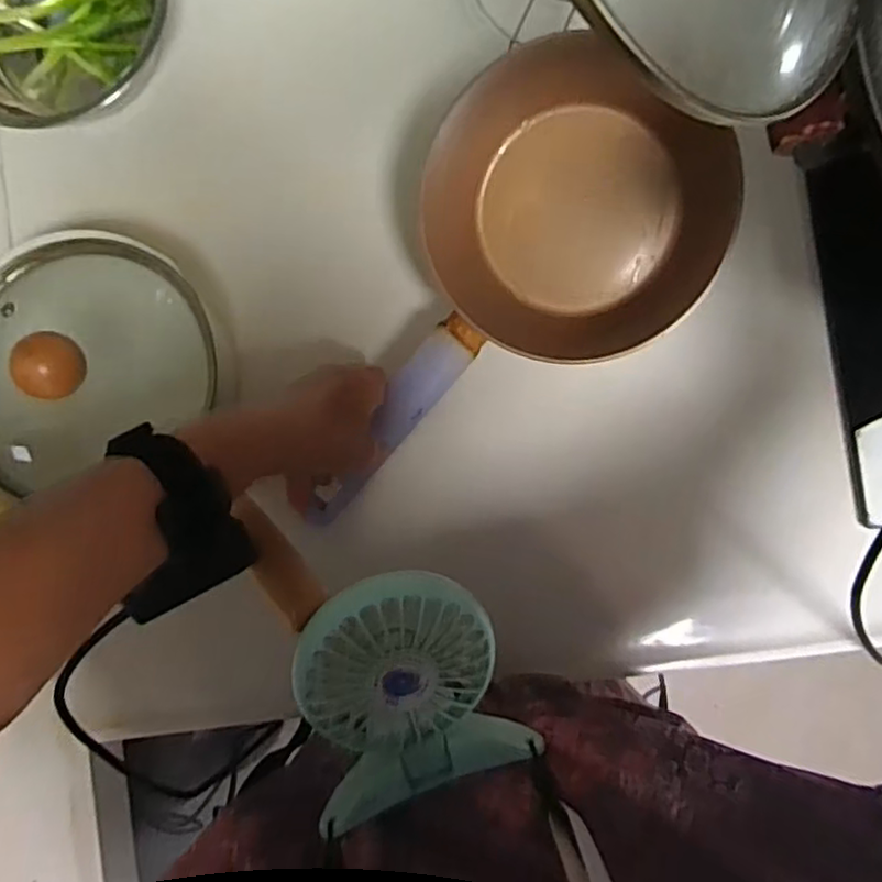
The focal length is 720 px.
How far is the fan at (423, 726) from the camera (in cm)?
29.8
